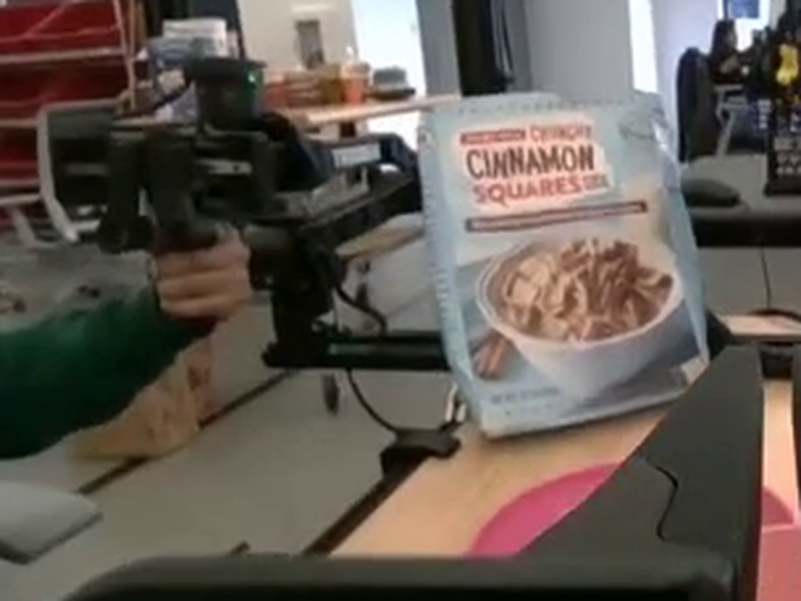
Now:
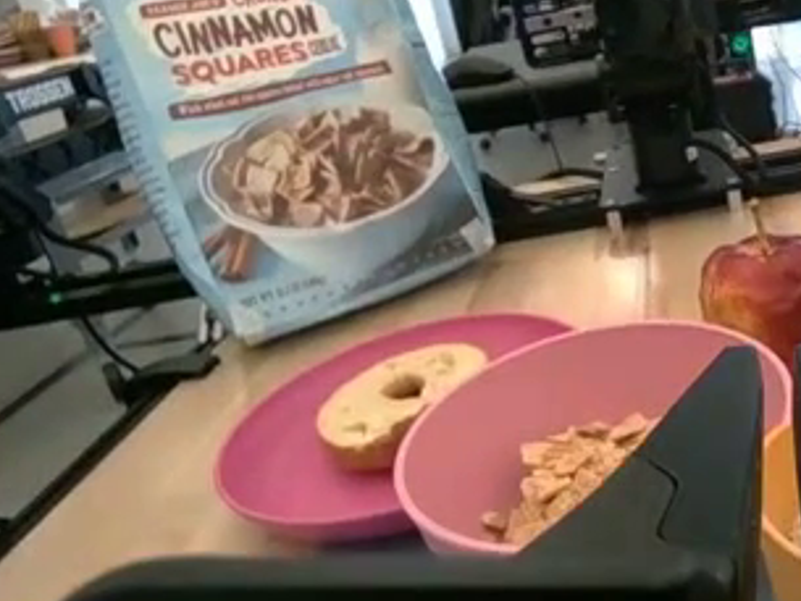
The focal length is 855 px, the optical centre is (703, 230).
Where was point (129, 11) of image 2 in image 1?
[453, 138]
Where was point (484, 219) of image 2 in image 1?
[704, 358]
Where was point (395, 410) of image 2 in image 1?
hidden
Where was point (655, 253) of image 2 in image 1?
out of view
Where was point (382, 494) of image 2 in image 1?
out of view
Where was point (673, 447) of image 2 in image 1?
on the gripper
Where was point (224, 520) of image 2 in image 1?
out of view
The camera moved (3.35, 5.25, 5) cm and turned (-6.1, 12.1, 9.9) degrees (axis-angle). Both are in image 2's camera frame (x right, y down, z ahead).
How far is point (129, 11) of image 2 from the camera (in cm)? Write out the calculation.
Match in image 1: (453, 138)
Lens distortion: small
Without the rotation = (453, 138) rotated by (6.1, -12.1, -9.9) degrees = (213, 98)
Parallax in y = 98 - 11 = 87 px
Pixels from centre = 98 - 230 = -132 px
Depth = (focal length * move down - pixels from centre * move ahead) / parallax = (855 * 5.25 - (-132) * 5) / 87 = (4488.75 - (-660)) / 87 = 5148.75 / 87 = 59.2 cm
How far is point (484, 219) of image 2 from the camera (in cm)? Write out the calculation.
Match in image 1: (704, 358)
Lens distortion: small
Without the rotation = (704, 358) rotated by (6.1, -12.1, -9.9) degrees = (537, 281)
Parallax in y = 281 - 219 = 62 px
Pixels from centre = 281 - 230 = 51 px
Depth = (focal length * move down - pixels from centre * move ahead) / parallax = (855 * 5.25 - 51 * 5) / 62 = (4488.75 - 255) / 62 = 4233.75 / 62 = 68.3 cm
